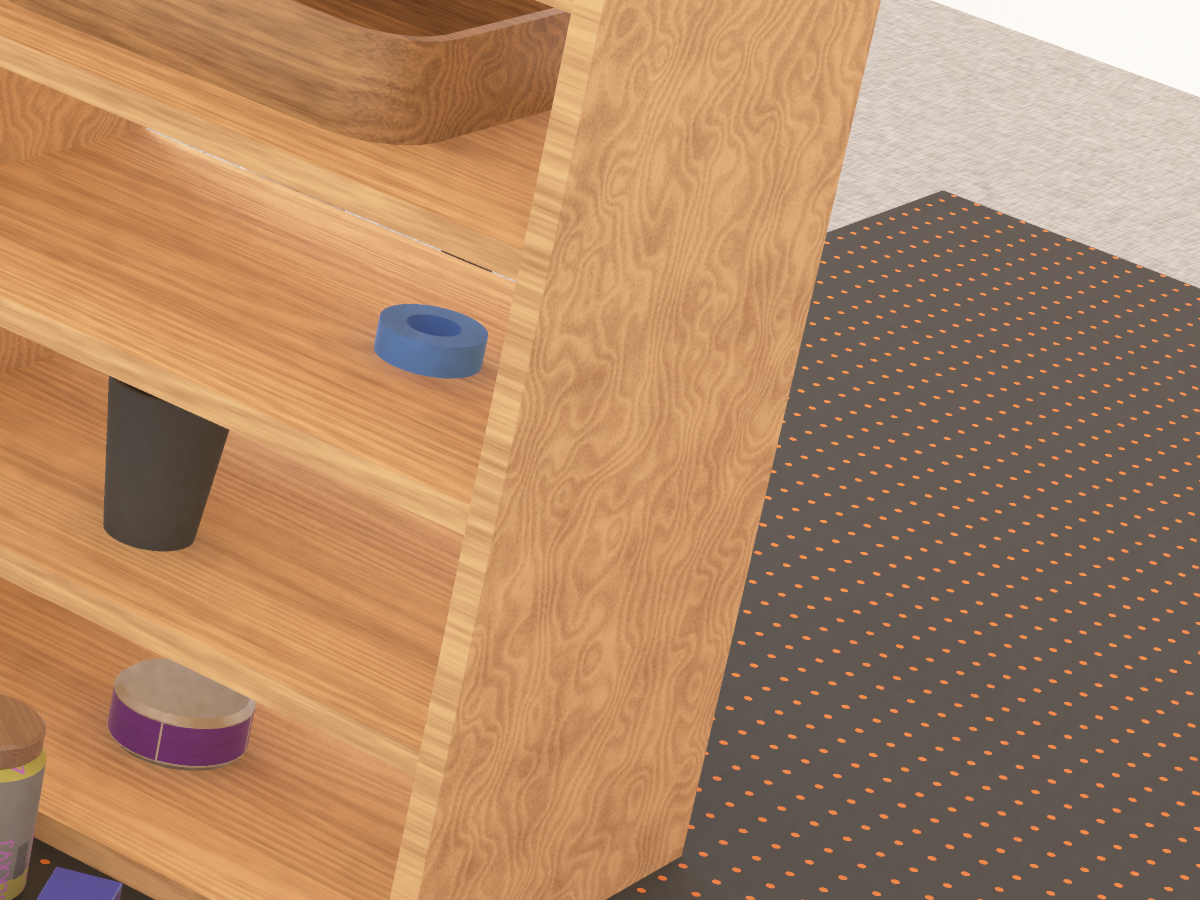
<question>In three-dimensional space, how far apart are the spot at pixel 450,180 and the can seen at 178,717? No need to be exact. Tell me briefly.</question>
<answer>From the spot at pixel 450,180 to the can seen at 178,717 it is 0.4 meters.</answer>
<question>distance the cup seen at 156,469 and the spot at pixel 399,809
No need to be exact. Tell me briefly.</question>
<answer>The cup seen at 156,469 and the spot at pixel 399,809 are 0.3 meters apart.</answer>
<question>So how far away from us is the cup seen at 156,469 in this picture? No need to be exact. Tell me briefly.</question>
<answer>The range from the camera to the cup seen at 156,469 is 2.4 meters.</answer>
